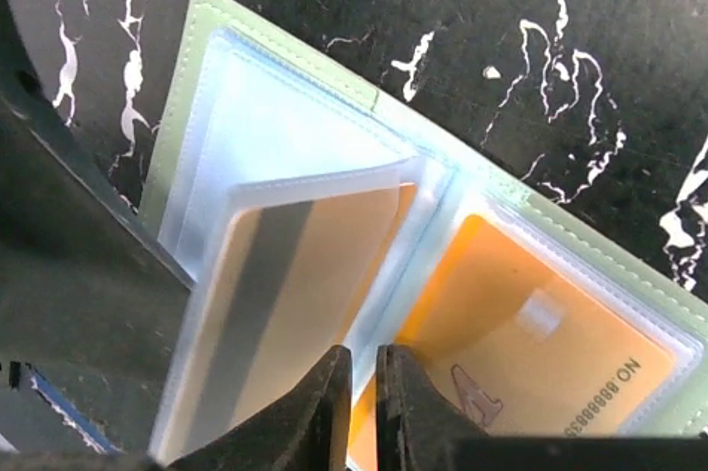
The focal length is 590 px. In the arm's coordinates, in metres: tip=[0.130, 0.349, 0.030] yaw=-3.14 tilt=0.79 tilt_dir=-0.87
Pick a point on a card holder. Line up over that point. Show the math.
Card holder: pixel (326, 217)
Where the gripper would land: (387, 341)
Gap right in the image: about 0.005 m (as if seen from straight overhead; perspective puts the point's pixel left of the landing spot)
Gap up in the image: about 0.039 m
Image right, in the arm's axes = (cos(yaw), sin(yaw)) = (cos(-3.14), sin(-3.14)) = (-1.000, -0.002)
Image up, in the arm's axes = (-sin(yaw), cos(yaw)) = (0.002, -1.000)
Move = gap right * image right + gap up * image up = 0.005 * (-1.000, -0.002) + 0.039 * (0.002, -1.000) = (-0.005, -0.039) m
New position = tip + move = (0.130, 0.349) + (-0.005, -0.039) = (0.125, 0.310) m
Length of the move = sqrt((-0.005)^2 + (-0.039)^2) = 0.039 m
Lined up before moving (within 0.02 m)? 0.039 >= 0.02, so no
